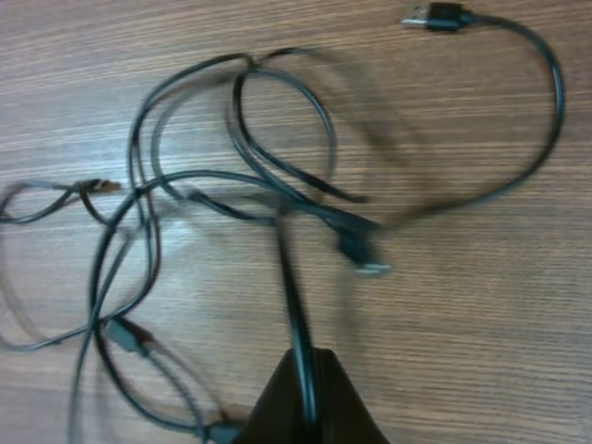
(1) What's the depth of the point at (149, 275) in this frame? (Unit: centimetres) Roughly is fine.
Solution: Maybe 26 cm.
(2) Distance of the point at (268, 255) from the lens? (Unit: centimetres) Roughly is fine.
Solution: Close to 23 cm.
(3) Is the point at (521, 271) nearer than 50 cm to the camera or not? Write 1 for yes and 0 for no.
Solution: 1
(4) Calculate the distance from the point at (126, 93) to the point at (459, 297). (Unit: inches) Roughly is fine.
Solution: They're about 9 in apart.
